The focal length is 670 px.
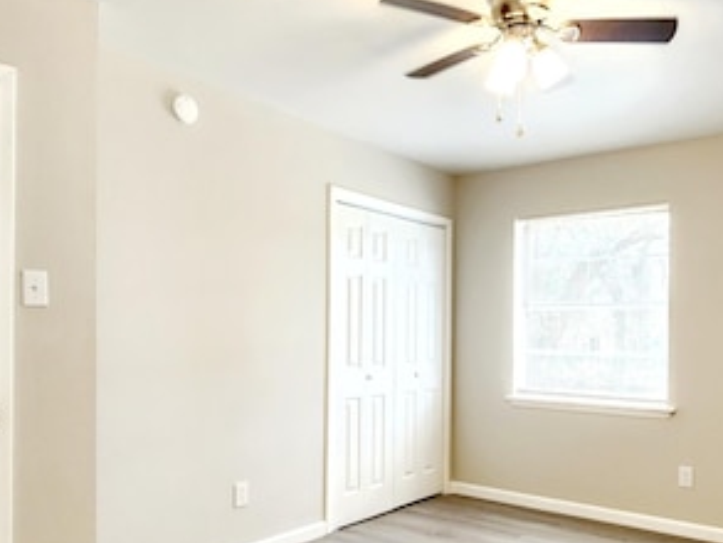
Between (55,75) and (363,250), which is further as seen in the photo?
(363,250)

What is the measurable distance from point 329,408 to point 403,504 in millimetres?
1070

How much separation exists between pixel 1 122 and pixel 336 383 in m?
2.30

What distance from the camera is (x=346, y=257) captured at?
4.21m

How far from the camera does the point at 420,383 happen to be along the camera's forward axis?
15.5 feet

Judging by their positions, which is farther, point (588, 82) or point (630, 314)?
point (630, 314)

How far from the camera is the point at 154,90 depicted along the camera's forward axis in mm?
3281

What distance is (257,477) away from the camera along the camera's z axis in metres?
3.60

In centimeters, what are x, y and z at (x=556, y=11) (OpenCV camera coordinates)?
(73, -93, 250)

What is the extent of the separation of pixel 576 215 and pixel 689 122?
977 mm

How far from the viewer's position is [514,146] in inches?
170

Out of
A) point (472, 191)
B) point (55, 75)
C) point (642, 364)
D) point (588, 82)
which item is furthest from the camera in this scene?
point (472, 191)

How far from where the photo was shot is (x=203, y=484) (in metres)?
3.35

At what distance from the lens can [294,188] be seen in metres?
3.91

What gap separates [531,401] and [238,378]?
2.11 meters

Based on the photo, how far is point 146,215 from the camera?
127 inches

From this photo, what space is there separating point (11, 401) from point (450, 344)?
3.25 meters

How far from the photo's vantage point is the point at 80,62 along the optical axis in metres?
2.66

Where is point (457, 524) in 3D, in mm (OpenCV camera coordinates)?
(628, 1629, 4093)

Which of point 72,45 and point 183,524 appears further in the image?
point 183,524

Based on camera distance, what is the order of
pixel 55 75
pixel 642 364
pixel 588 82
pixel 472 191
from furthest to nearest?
pixel 472 191, pixel 642 364, pixel 588 82, pixel 55 75

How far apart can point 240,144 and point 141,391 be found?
136cm

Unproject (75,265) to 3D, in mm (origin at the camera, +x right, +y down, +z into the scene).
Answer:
(-1028, -3, 2571)
